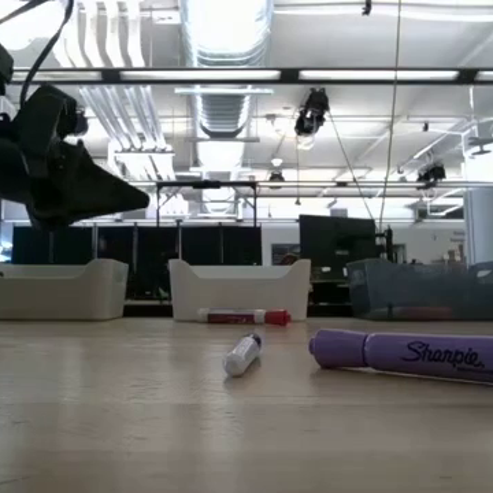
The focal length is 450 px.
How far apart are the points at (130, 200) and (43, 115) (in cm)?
11.2
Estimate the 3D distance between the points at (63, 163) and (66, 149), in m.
0.01
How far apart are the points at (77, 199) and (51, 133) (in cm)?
7.4
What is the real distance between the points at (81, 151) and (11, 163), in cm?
5.7
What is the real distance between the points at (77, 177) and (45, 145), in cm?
7.7
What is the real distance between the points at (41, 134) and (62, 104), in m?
0.03
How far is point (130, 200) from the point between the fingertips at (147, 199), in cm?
1.8
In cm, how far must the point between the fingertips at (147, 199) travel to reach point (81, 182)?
6.1
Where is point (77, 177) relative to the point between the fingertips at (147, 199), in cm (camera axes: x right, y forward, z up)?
-5.7, -3.0, 1.6
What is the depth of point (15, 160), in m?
0.37
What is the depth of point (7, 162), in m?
0.37
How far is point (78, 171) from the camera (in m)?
0.39
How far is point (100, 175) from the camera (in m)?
0.40
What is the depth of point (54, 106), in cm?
32.2
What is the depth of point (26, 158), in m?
0.31
